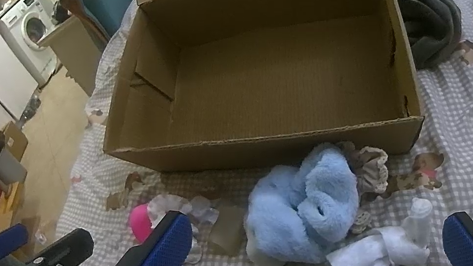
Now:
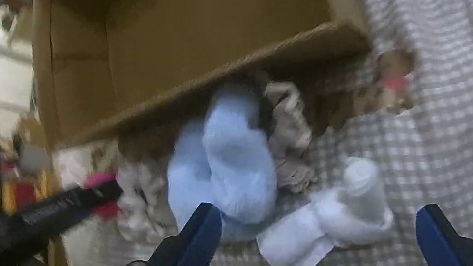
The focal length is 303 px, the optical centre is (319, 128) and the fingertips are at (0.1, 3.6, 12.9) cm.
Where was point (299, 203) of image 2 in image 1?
[362, 236]
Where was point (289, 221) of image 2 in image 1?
[357, 245]
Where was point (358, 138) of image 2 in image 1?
[403, 202]
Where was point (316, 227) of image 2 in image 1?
[378, 250]
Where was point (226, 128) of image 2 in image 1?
[336, 167]
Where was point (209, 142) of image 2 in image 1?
[316, 175]
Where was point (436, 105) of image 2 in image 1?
[457, 186]
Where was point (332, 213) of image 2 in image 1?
[393, 238]
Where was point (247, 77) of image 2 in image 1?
[336, 142]
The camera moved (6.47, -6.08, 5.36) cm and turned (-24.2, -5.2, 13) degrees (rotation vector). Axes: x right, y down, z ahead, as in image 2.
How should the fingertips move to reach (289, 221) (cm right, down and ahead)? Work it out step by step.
Same point in image 1: (357, 245)
Lens distortion: small
With the camera's turn undone = (357, 245) rotated by (24.2, 5.2, -13) degrees = (393, 99)
Shift in y = 99 − 221 = -122 px
Pixels from centre = 99 − 128 = -29 px
Depth = (focal length × move down − pixels from centre × move ahead) / shift = (303 × (-6.08) − (-29) × 5.36) / (-122) = (-1842.24 − (-155.44)) / (-122) = -1686.8 / (-122) = 13.8 cm
Right of the camera ≈ -1.4 cm
Down from the camera ≈ 4.4 cm
Offset = (right, down, depth) − fingertips = (-1.4, 4.4, 13.8) − (0.1, 3.6, 12.9) = (-1.5, 0.8, 0.9) cm
Between the fingers? maybe
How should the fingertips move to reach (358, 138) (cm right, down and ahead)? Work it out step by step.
Same point in image 1: (403, 202)
Lens distortion: small
With the camera's turn undone = (403, 202) rotated by (24.2, 5.2, -13) degrees = (434, 48)
Shift in y = 48 − 138 = -90 px
Pixels from centre = 48 − 128 = -80 px
Depth = (focal length × move down − pixels from centre × move ahead) / shift = (303 × (-6.08) − (-80) × 5.36) / (-90) = (-1842.24 − (-428.8)) / (-90) = -1413.44 / (-90) = 15.7 cm
Right of the camera = (x − centre x) × depth / focal length = (358 − 319) × 15.7 / 303 = 2.0 cm
Down from the camera = (y − centre y) × depth / focal length = (138 − 128) × 15.7 / 303 = 0.5 cm
Offset = (right, down, depth) − fingertips = (2.0, 0.5, 15.7) − (0.1, 3.6, 12.9) = (1.9, -3.1, 2.8) cm
Between the fingers? no
